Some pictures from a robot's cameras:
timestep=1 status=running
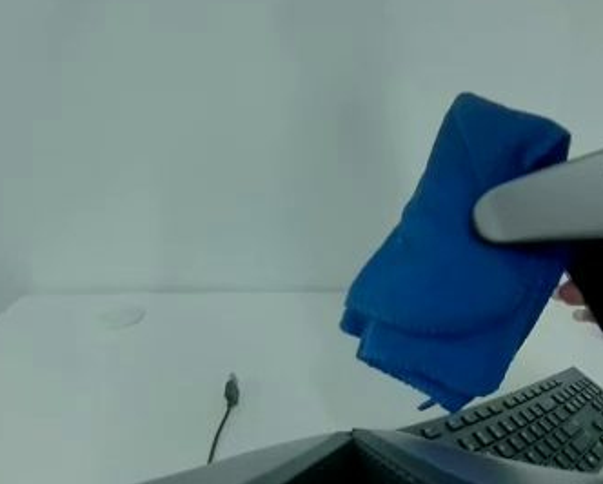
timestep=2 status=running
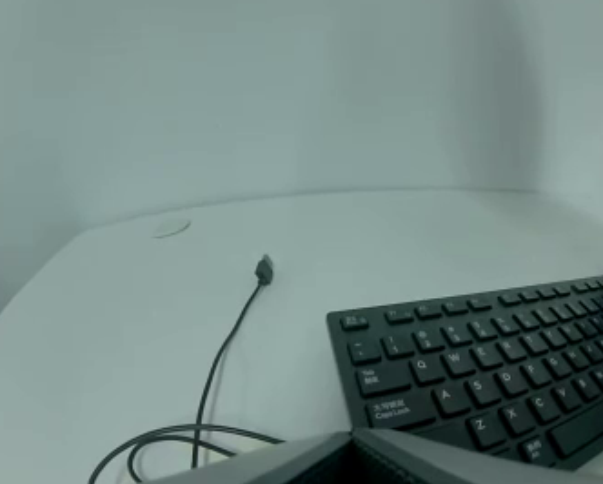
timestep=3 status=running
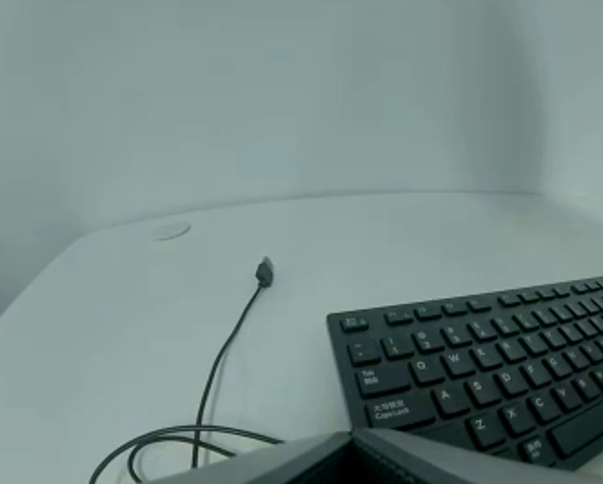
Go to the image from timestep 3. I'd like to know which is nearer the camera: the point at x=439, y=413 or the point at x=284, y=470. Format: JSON {"result": "point at x=284, y=470"}
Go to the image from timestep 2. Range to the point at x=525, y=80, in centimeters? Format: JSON {"result_cm": 39.8}
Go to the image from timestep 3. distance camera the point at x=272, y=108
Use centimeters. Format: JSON {"result_cm": 41.6}
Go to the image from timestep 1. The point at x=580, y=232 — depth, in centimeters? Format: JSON {"result_cm": 6.6}
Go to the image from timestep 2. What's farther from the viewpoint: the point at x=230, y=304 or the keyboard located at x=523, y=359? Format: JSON {"result": "point at x=230, y=304"}
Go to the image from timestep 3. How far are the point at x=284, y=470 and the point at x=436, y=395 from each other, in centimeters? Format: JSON {"result_cm": 8.0}
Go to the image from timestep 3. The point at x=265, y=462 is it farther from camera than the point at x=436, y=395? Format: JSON {"result": false}
